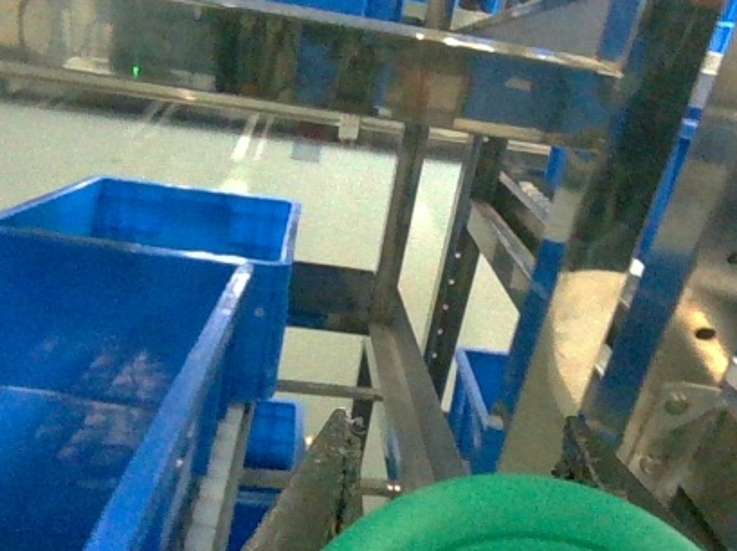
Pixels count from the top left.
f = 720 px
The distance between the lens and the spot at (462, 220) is 1065 mm.
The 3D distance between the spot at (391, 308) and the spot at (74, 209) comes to 474 mm.
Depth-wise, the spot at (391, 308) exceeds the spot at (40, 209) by 228 mm.
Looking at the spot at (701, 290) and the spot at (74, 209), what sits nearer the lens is the spot at (701, 290).
